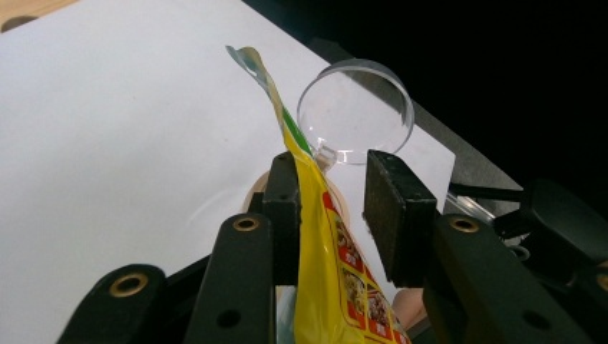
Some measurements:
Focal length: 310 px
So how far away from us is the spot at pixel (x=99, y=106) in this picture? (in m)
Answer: 0.303 m.
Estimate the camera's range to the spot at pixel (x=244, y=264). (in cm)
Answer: 6.2 cm.
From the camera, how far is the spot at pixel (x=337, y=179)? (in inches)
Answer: 14.6 in.
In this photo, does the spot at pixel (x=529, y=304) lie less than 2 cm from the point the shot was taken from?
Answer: No.
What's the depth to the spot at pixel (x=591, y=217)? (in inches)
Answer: 14.9 in.
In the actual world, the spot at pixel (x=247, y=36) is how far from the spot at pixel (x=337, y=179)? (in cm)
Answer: 23.4 cm.
